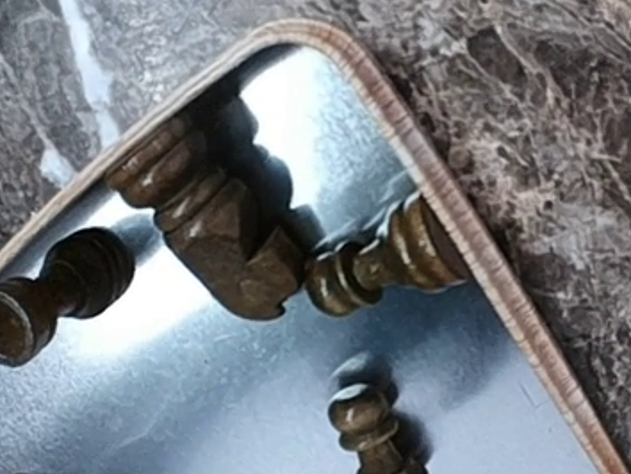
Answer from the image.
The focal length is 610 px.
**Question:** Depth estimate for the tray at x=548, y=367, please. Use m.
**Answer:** 0.096 m

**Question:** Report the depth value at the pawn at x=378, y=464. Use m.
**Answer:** 0.110 m

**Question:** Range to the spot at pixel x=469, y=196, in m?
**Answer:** 0.104 m

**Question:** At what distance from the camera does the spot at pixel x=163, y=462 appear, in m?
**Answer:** 0.132 m

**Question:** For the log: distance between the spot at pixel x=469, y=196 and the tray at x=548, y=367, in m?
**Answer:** 0.033 m

